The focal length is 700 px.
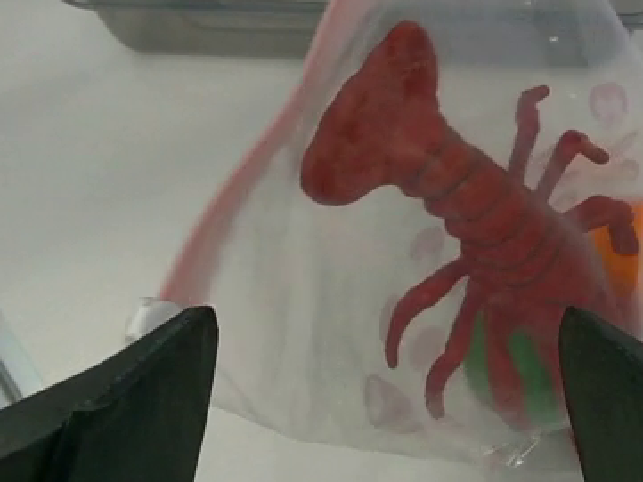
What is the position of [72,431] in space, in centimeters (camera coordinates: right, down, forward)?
(-3.0, 2.3, 8.7)

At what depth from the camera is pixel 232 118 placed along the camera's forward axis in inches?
20.14

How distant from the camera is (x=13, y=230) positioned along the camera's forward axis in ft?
1.604

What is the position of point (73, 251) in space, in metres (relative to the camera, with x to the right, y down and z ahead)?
(-0.162, 0.007, 0.479)

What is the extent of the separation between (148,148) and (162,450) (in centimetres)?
41.4

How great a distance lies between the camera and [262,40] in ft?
1.676

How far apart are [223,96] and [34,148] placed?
0.137 m

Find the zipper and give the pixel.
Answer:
(280,134)

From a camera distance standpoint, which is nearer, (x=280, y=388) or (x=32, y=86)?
(x=280, y=388)

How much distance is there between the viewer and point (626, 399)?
0.338ft

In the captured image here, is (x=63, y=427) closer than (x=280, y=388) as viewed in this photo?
Yes

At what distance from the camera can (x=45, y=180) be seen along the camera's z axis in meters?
0.502

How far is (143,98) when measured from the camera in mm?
523

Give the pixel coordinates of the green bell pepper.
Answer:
[522,365]

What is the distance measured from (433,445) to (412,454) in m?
0.014

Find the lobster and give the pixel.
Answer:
(469,217)

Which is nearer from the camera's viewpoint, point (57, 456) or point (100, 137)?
point (57, 456)

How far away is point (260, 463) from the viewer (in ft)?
1.372

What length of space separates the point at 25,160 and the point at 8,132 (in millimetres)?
29

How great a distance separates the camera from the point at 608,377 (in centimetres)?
11.2
